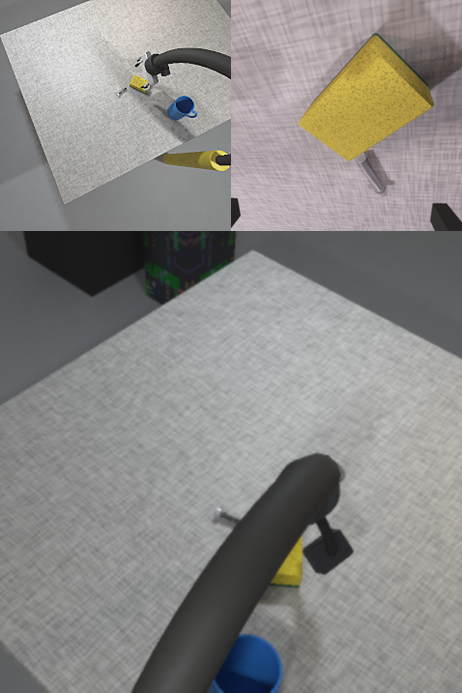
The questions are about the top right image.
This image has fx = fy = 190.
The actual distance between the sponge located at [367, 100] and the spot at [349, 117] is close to 2.0 cm.
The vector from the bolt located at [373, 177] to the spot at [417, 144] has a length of 5.8 cm.
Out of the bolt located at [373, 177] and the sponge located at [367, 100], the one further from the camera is the bolt.
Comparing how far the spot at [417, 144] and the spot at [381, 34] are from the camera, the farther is the spot at [417, 144].
